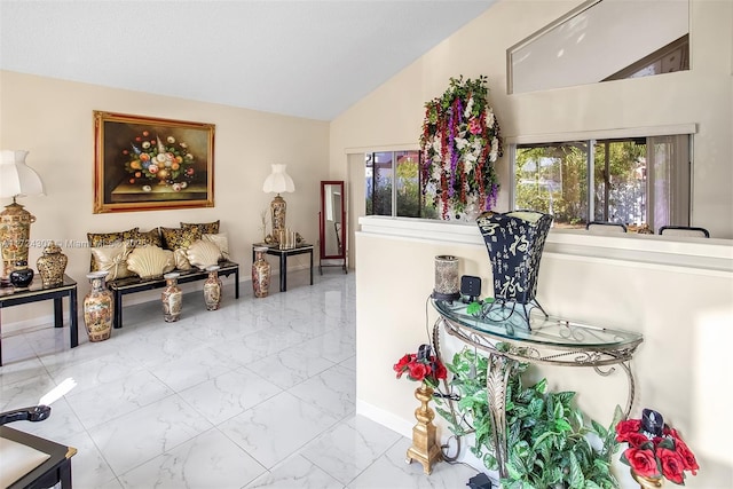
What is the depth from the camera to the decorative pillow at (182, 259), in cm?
513.7
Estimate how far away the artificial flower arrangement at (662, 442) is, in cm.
138.6
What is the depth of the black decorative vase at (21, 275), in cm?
366.6
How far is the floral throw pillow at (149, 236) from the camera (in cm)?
506.6
